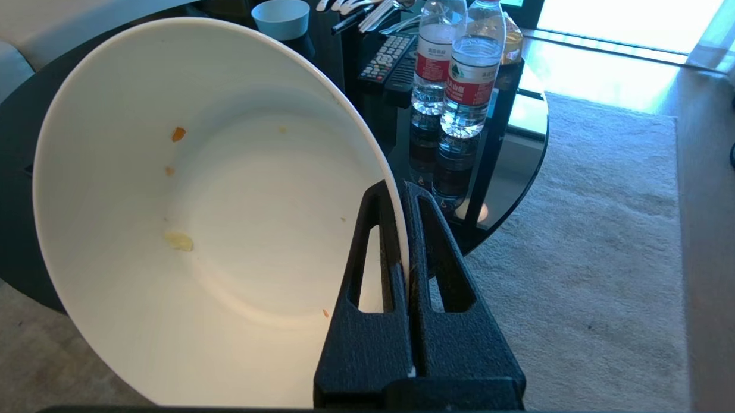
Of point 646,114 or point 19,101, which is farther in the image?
point 646,114

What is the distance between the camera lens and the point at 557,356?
78.7 cm

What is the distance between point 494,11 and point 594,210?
0.801 m

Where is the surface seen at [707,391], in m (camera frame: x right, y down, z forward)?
(0.656, 0.358, 0.735)

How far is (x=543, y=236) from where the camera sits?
3.257 feet

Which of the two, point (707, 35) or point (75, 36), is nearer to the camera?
point (75, 36)

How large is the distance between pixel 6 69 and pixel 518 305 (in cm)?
130.7

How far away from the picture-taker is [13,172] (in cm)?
53.0

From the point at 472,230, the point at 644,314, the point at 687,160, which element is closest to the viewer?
the point at 472,230

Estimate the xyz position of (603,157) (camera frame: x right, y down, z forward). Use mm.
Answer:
(731, -153, 1184)

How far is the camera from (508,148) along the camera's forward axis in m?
0.559

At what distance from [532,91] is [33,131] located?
0.814 metres

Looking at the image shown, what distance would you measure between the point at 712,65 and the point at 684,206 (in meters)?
0.862

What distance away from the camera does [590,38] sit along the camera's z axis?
1.695 metres

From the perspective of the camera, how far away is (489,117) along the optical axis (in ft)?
2.008

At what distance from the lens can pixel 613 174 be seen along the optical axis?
113.3 centimetres

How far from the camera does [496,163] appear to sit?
53.9 centimetres

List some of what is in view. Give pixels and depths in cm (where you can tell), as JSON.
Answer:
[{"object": "wooden floor", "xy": [710, 199], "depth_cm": 106.7}, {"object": "dish", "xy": [181, 229]}]
